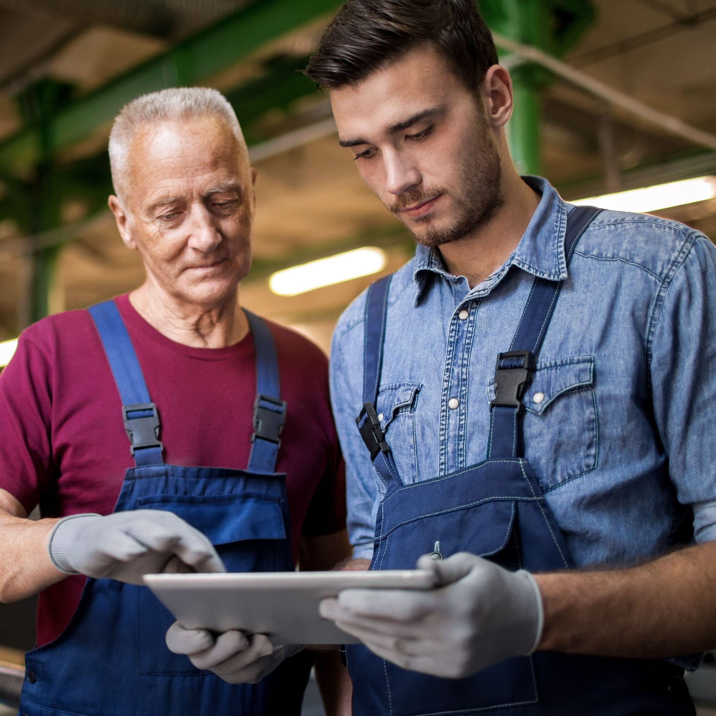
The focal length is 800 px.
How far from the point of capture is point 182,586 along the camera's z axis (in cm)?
108

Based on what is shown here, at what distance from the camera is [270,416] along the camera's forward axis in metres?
1.86

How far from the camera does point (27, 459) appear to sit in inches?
65.3

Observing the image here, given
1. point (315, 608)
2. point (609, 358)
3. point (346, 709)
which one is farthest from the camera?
point (346, 709)

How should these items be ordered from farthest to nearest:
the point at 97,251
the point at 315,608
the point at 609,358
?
the point at 97,251 → the point at 609,358 → the point at 315,608

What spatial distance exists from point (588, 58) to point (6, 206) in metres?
4.89

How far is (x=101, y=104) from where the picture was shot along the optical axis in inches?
211

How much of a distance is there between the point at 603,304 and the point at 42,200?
6.11 meters

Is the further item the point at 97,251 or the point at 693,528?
the point at 97,251

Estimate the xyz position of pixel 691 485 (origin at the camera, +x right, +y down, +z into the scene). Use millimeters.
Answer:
(529, 202, 1273)

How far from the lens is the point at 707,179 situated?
5.64m

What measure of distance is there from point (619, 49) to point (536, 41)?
276 cm

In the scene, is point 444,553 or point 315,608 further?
point 444,553

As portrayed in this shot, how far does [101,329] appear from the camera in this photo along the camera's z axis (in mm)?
1848

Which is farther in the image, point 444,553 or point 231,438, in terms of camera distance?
point 231,438

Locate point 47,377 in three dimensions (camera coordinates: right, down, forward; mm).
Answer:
(-679, 43, 1755)

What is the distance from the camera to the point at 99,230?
357 inches

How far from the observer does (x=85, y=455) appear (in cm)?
172

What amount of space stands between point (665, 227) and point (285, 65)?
13.0 ft

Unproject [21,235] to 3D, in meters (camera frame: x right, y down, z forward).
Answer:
(-2.88, -1.05, 6.86)

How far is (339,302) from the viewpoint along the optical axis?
11.5 meters

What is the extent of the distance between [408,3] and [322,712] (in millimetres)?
2268

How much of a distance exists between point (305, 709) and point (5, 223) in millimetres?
5810
